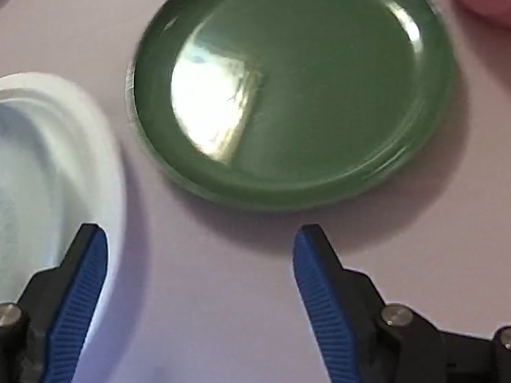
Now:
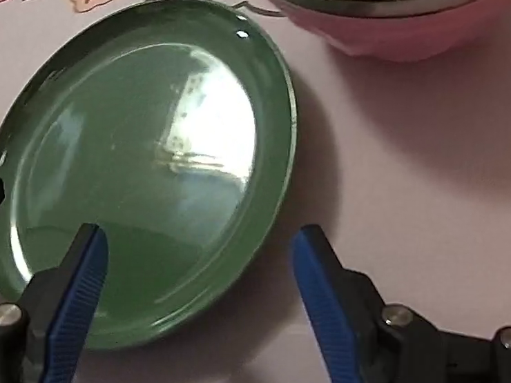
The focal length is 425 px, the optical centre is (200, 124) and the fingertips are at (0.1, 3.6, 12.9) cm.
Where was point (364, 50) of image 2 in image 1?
[500, 8]
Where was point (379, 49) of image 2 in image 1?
[508, 10]
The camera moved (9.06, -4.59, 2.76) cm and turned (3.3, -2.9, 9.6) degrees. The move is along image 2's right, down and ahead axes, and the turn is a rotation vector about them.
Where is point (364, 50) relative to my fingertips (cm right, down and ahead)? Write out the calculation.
Same point in image 1: (500, 8)
Lens distortion: too large to triangulate
Estimated depth ≈ 13.6 cm
Right of the camera ≈ 5.6 cm
Down from the camera ≈ -2.5 cm
Offset = (right, down, depth) − fingertips = (5.6, -2.5, 13.6) − (0.1, 3.6, 12.9) = (5.5, -6.1, 0.7) cm
Between the fingers? no
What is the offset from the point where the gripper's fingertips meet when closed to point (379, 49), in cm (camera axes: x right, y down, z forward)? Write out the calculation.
Same point in image 1: (508, 10)
Lens distortion: too large to triangulate
Estimated depth ≈ 13.1 cm
Right of the camera ≈ 5.9 cm
Down from the camera ≈ -2.5 cm
Offset = (right, down, depth) − fingertips = (5.9, -2.5, 13.1) − (0.1, 3.6, 12.9) = (5.8, -6.1, 0.2) cm
Between the fingers? no
